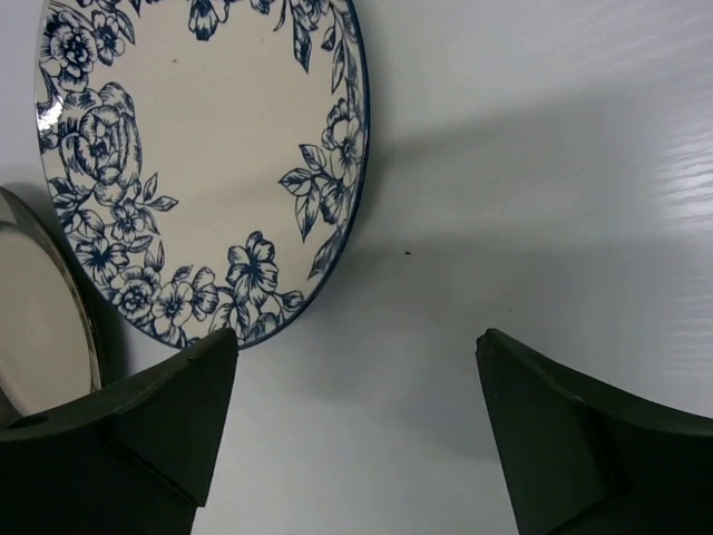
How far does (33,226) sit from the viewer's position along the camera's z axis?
0.285 m

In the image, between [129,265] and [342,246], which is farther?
[129,265]

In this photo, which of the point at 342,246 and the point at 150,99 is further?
the point at 150,99

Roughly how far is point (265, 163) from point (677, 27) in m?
0.159

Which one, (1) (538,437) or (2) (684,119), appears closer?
(1) (538,437)

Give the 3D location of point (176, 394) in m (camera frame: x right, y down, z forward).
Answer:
(-0.043, 0.028, 0.100)

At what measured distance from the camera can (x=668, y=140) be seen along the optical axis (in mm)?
133

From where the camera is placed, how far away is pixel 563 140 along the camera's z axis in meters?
0.146

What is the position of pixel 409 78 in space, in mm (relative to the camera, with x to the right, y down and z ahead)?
(17, -74, 166)

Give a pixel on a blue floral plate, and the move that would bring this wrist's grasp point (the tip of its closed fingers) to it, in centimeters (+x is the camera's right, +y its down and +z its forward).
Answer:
[202, 146], offset (-8.0, -8.6, 7.2)

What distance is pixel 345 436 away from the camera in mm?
213

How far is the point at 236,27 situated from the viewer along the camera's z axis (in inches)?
7.79

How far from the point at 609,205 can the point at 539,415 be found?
0.082 m

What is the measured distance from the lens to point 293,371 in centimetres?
22.1

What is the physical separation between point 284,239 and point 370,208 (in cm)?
4.6

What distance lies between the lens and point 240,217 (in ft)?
0.712

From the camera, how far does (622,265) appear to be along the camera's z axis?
0.474 ft

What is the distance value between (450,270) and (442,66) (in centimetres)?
7.6
